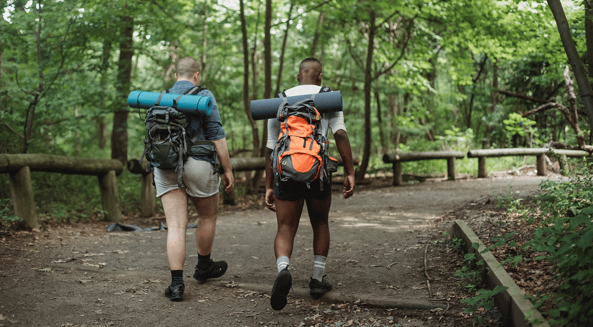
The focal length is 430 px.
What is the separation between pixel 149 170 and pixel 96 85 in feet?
19.8

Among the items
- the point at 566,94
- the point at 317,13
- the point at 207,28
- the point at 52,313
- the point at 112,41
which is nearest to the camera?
the point at 52,313

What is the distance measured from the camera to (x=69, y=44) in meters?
7.78

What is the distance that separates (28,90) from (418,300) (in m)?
7.78

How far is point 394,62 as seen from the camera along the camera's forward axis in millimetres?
12703

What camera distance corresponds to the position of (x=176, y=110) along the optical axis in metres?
3.49

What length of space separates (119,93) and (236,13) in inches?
183

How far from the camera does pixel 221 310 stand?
340 cm

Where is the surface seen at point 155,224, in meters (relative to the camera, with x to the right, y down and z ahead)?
(-2.59, 1.11, 7.98)

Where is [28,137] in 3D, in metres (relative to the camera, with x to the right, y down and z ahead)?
(-4.35, -0.43, 7.06)

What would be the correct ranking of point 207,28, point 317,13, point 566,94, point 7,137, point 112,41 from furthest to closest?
point 566,94
point 317,13
point 207,28
point 112,41
point 7,137

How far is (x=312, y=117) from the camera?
314cm

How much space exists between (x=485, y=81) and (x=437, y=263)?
67.5ft

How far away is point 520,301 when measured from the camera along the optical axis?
2453 millimetres

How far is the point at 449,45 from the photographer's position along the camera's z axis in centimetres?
1177

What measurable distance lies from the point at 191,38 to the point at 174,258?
10.3 meters

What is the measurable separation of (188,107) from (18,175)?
3767mm

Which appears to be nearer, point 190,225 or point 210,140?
point 210,140

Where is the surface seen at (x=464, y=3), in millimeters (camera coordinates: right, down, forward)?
(3945, -3760, 10180)

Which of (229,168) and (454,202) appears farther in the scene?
(454,202)

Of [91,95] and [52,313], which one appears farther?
[91,95]

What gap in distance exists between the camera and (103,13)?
8227 millimetres

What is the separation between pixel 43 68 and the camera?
7.46 metres
